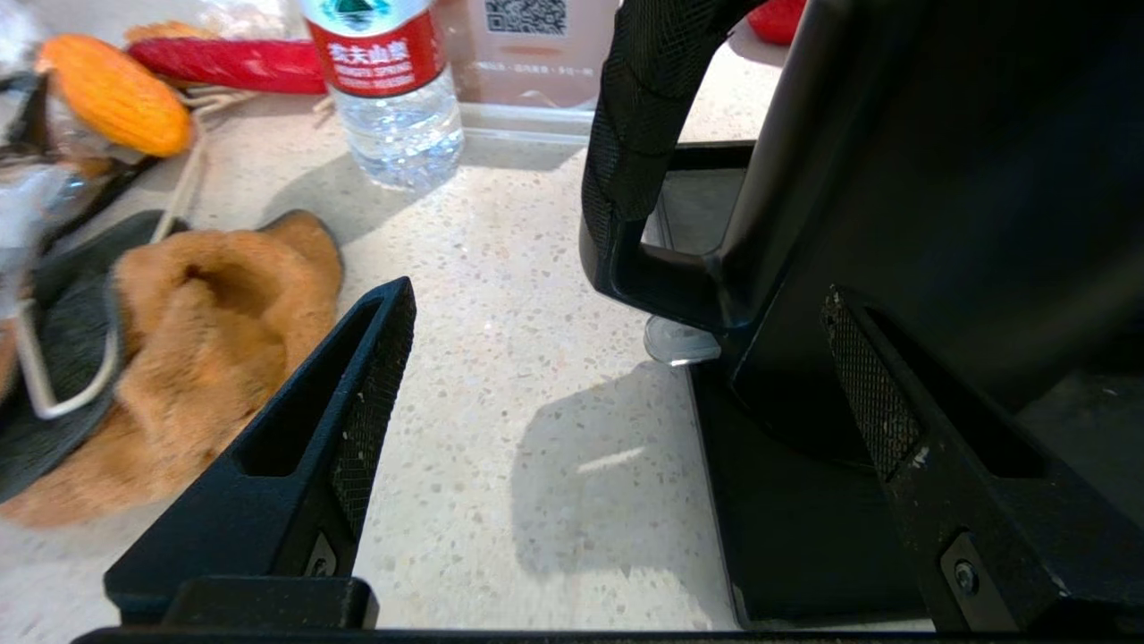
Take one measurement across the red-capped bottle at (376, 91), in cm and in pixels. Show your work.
Physical span: about 6.0 cm
Opposite edges: (335, 103), (451, 72)
Span in the image = sqrt((451 - 335)^2 + (103 - 72)^2) = 120 px
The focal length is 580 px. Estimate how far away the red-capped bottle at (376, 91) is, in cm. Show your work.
Distance = focal length * physical span / span in the image = 580 * 6.0 / 120 = 29.0 cm
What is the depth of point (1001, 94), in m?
0.124
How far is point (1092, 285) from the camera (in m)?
0.149
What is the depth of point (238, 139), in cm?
36.0
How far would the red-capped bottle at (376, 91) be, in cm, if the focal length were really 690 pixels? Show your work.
Distance = focal length * physical span / span in the image = 690 * 6.0 / 120 = 34.5 cm
